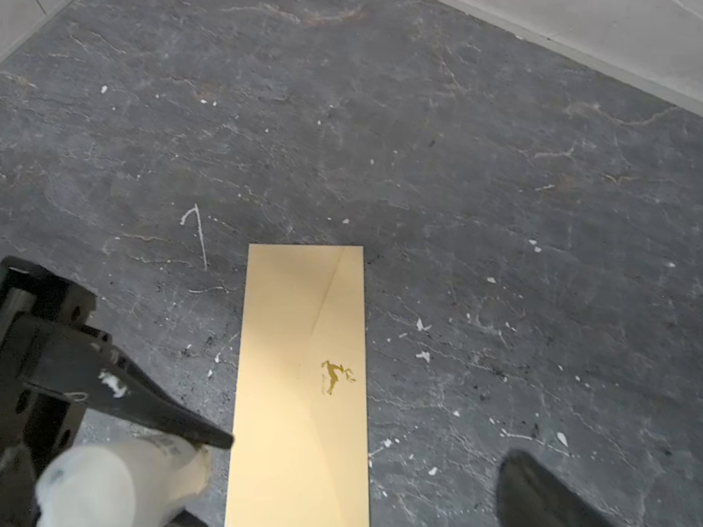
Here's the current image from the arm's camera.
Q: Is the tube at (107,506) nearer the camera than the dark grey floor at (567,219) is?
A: Yes
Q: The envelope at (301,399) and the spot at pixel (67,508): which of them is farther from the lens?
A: The envelope at (301,399)
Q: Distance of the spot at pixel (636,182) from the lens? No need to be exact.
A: 49 cm
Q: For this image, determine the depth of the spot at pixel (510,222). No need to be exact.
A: 47 cm
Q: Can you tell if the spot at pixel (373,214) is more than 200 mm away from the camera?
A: Yes
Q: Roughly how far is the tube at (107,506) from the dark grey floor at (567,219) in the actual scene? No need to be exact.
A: 45 cm
